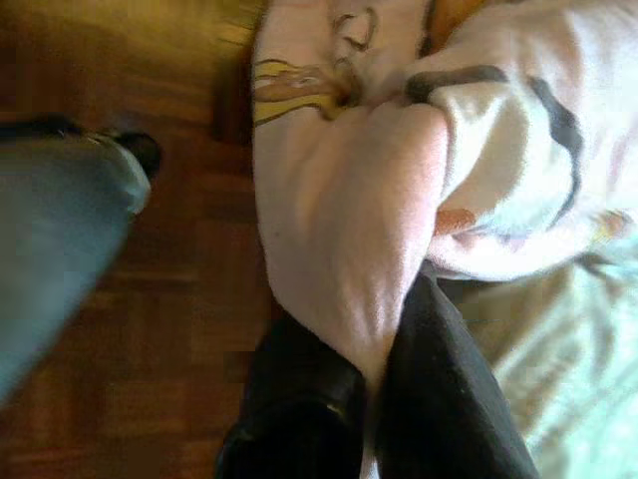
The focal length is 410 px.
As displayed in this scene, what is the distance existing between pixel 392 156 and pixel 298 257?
0.022m

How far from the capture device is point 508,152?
74mm

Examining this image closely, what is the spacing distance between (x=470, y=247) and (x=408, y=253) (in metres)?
0.029

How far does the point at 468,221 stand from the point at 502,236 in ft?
0.052

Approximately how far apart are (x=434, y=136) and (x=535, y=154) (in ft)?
0.085

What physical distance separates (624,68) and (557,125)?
0.020m

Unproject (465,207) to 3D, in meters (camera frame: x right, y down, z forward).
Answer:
(0.028, -0.006, 0.074)

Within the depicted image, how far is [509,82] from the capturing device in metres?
0.075

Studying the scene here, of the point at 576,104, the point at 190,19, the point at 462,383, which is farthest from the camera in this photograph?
the point at 190,19

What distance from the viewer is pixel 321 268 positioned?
6.3 cm

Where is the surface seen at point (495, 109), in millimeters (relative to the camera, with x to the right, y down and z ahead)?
(33, -23, 72)

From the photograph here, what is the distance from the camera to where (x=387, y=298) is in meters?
0.060

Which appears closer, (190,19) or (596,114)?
(596,114)

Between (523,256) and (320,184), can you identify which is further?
(523,256)

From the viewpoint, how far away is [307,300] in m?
0.062

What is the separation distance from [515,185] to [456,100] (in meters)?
0.020

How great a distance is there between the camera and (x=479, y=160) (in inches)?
2.88

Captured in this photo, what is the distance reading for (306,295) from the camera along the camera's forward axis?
0.063 meters

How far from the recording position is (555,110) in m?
0.081

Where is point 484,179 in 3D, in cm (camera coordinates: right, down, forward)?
(3.1, -1.1, 7.4)

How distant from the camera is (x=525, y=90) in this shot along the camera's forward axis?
0.076m

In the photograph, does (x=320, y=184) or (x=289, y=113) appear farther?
(x=289, y=113)

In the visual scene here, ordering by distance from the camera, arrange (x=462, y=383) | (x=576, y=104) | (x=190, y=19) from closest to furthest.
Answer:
(x=462, y=383), (x=576, y=104), (x=190, y=19)
